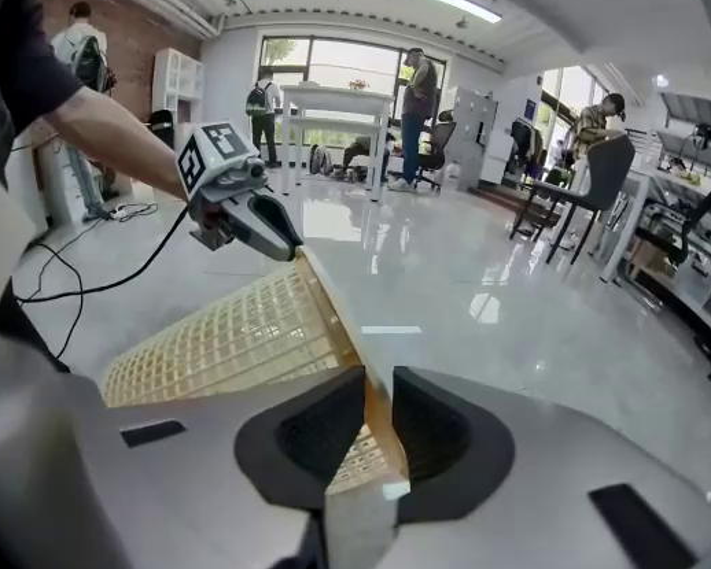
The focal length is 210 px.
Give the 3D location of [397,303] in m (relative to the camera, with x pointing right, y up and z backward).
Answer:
(0.113, -0.053, -0.555)

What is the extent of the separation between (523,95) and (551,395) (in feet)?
18.815

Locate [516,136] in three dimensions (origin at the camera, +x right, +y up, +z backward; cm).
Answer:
(327.4, 303.5, -287.6)

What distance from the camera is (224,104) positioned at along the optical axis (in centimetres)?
274.1

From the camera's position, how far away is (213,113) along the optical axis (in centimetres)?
278.3

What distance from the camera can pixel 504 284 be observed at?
27.07 inches

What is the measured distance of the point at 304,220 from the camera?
105.5 cm

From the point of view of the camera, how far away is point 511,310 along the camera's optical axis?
1.824ft

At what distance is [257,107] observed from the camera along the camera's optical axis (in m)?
2.433

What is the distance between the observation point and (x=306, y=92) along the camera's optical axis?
3.474 ft

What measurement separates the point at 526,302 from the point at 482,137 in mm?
4082

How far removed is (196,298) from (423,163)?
3028 millimetres

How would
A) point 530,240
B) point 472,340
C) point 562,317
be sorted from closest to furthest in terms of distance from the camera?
point 472,340
point 562,317
point 530,240

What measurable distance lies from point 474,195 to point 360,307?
12.240 ft

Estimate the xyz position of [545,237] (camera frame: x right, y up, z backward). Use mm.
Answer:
(1763, 409, -1435)

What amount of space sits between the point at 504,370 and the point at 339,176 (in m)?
2.567

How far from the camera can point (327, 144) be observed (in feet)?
11.721

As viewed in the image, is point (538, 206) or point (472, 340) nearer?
point (472, 340)

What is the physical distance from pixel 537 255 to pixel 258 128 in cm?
401.4

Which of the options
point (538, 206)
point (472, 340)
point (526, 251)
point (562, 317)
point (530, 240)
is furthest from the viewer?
point (538, 206)

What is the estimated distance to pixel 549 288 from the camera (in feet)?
2.255

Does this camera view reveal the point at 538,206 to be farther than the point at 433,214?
Yes

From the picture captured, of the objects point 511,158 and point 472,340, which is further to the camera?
point 511,158
